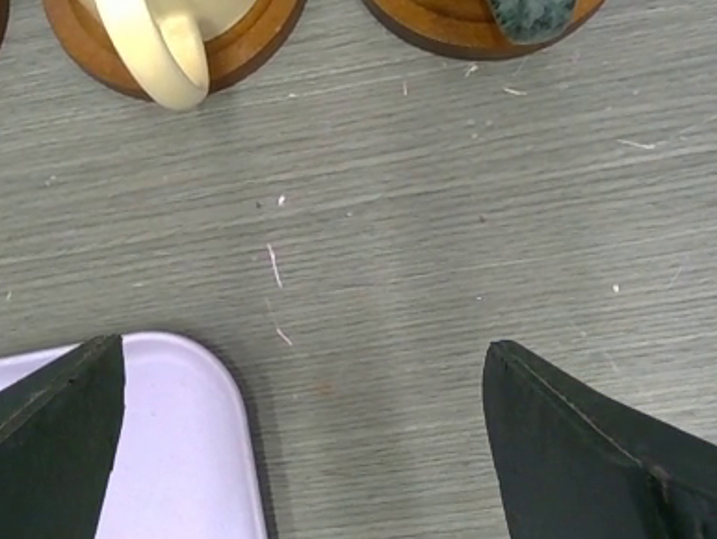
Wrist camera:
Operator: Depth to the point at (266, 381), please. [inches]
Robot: 10.4 in
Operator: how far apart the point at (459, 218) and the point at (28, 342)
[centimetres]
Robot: 17.0 cm
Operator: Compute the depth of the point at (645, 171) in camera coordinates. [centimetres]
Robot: 26.8 cm
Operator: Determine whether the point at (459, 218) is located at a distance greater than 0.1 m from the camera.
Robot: yes
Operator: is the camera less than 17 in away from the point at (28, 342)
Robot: yes
